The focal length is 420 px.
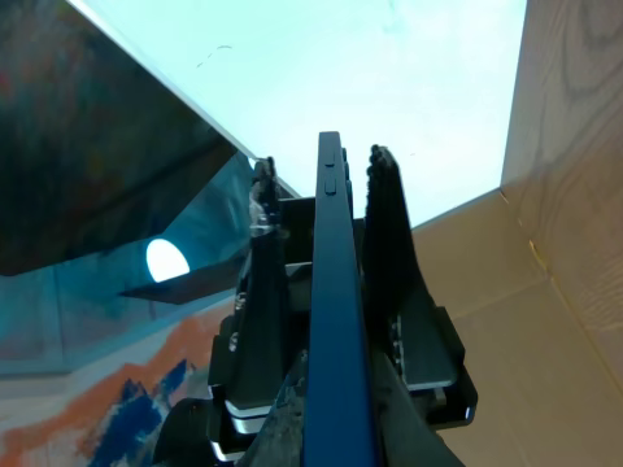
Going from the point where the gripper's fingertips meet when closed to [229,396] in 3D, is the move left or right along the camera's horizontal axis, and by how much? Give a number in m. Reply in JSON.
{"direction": "left", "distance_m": 0.030}

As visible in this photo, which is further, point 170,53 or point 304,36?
point 304,36

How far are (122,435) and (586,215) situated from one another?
1163mm

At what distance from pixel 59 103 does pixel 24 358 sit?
0.83 metres

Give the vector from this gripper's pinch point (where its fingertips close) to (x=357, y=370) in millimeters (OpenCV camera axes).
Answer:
(4, -10, -21)

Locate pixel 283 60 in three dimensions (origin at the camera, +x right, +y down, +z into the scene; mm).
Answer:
(-26, -167, 406)

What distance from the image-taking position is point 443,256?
95.5 centimetres

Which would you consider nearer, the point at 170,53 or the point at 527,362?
the point at 170,53

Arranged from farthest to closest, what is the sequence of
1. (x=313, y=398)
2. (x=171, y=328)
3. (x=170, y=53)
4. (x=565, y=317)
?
(x=171, y=328), (x=565, y=317), (x=170, y=53), (x=313, y=398)

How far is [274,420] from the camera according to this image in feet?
0.21

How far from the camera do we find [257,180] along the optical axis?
0.13 metres

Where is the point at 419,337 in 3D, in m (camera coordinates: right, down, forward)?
(0.035, 0.034, 0.135)

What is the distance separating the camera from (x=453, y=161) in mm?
743

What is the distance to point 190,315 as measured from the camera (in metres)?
1.14

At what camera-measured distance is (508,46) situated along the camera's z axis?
489 millimetres

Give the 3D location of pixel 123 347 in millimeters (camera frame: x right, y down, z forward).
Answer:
(-517, 314, 1183)

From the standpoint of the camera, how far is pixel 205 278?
3.402 feet

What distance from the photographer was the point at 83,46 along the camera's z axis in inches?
56.38

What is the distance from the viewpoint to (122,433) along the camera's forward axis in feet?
3.64

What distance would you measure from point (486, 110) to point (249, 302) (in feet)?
1.94

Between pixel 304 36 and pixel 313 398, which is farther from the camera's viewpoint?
pixel 304 36

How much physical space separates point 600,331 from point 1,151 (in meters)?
1.82

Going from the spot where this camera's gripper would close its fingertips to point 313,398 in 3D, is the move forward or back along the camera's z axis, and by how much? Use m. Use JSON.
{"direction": "back", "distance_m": 0.025}

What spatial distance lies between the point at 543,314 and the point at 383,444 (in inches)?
36.84

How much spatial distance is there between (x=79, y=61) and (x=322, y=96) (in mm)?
1305

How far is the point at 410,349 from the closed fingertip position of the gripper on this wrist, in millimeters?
49

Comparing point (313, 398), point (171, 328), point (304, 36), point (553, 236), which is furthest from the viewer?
point (171, 328)
